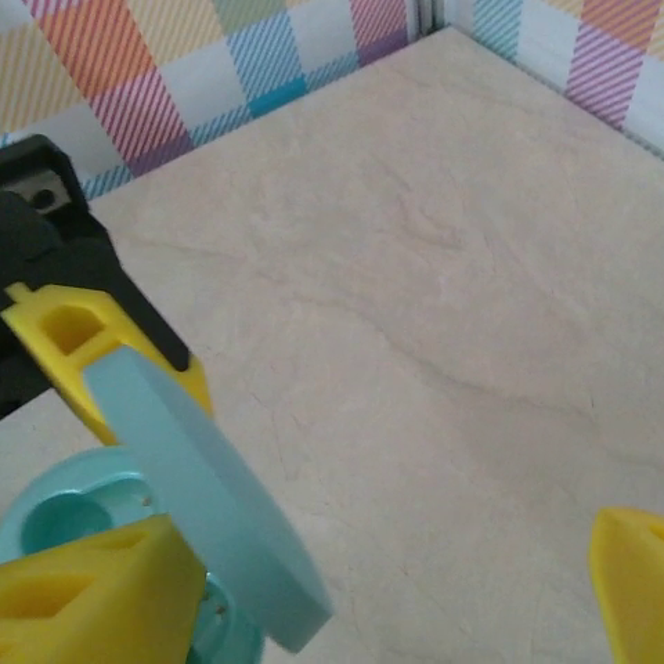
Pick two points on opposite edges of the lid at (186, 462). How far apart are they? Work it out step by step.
Physical span ≈ 5.2 cm
Endpoints: (107, 355), (314, 634)
Span in pixels = √((314 - 107)² + (634 - 355)²) = 347 px
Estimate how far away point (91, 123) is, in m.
0.62
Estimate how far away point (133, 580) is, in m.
0.07
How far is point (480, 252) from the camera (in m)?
0.52
